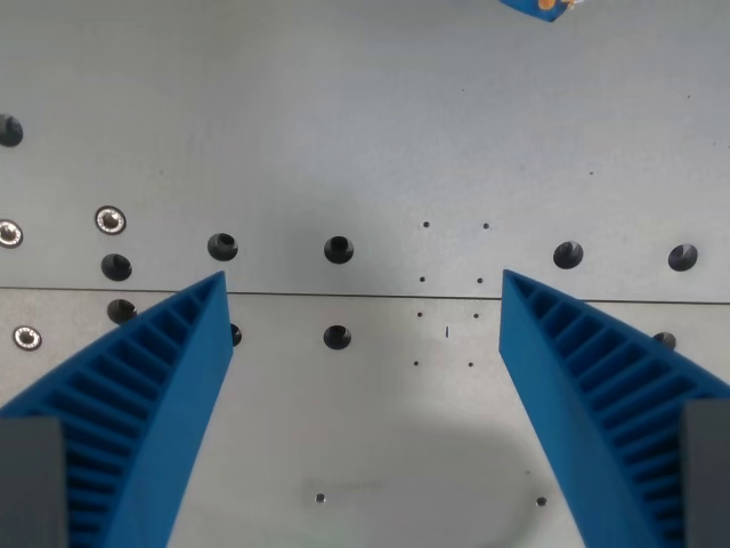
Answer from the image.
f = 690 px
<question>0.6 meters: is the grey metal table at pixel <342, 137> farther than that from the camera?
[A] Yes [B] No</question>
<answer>[B]</answer>
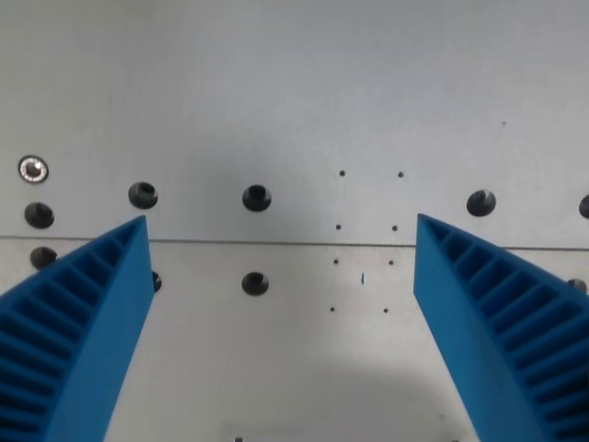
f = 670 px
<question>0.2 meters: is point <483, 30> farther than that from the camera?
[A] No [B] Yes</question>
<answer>[B]</answer>
